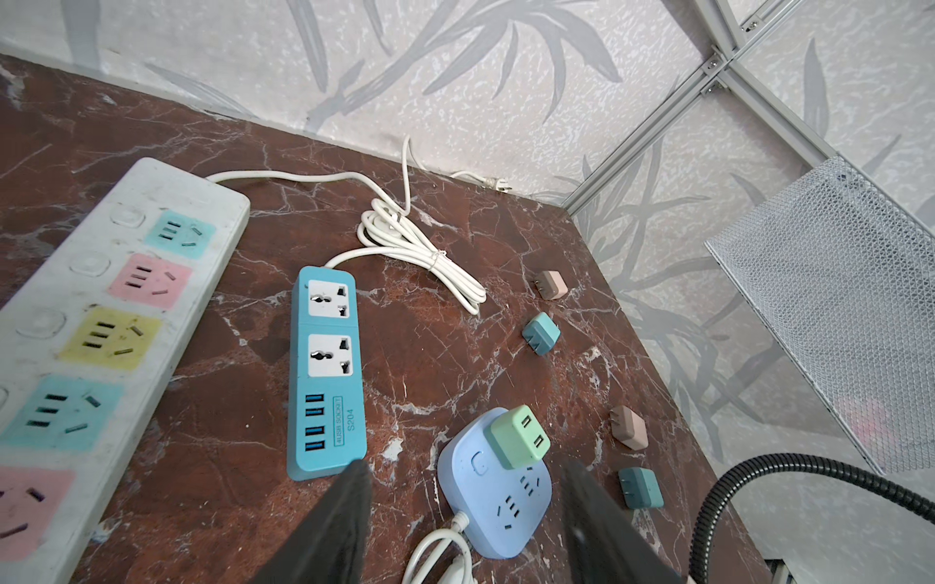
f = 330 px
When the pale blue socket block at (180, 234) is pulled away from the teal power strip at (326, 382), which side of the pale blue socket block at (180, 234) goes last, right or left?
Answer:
Right
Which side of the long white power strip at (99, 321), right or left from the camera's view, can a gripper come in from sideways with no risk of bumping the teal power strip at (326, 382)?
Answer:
Left
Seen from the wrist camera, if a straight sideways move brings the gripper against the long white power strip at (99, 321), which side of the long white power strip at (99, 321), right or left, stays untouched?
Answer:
Left
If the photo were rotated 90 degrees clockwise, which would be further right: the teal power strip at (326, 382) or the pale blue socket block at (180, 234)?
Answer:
The pale blue socket block
